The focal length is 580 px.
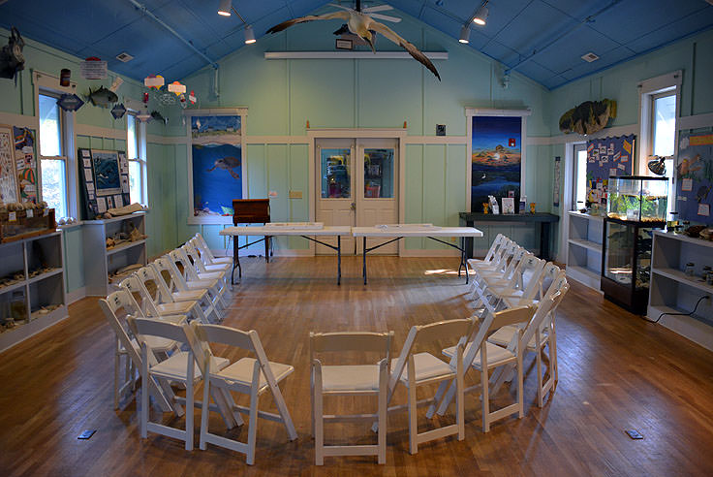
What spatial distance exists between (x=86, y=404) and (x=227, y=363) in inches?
52.5

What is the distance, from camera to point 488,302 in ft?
23.1

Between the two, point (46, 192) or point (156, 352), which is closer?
point (156, 352)

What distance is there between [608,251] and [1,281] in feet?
24.1

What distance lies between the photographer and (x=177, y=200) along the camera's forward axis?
11.4 meters

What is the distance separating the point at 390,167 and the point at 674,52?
5.59 meters

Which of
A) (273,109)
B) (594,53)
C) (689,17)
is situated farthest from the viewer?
(273,109)

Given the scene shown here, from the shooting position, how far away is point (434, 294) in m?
8.19

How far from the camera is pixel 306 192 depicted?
37.5 ft

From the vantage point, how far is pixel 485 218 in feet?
35.9

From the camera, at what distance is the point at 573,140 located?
33.8 feet

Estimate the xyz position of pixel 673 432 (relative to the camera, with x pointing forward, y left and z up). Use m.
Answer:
(3.91, -2.15, -1.32)

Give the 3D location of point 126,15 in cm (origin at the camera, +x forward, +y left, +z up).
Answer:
(708, 283, 273)

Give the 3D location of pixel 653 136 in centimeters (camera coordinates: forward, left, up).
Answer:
(779, -401, 138)

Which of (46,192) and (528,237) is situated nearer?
(46,192)

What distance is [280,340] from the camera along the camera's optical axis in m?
5.98

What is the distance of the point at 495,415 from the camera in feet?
13.0

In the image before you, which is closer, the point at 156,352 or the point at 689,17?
the point at 156,352

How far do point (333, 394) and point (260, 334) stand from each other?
9.63 feet

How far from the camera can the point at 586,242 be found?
29.6 ft

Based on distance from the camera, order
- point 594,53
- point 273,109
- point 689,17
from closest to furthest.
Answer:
1. point 689,17
2. point 594,53
3. point 273,109

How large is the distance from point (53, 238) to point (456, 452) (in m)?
5.30

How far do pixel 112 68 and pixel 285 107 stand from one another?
354 centimetres
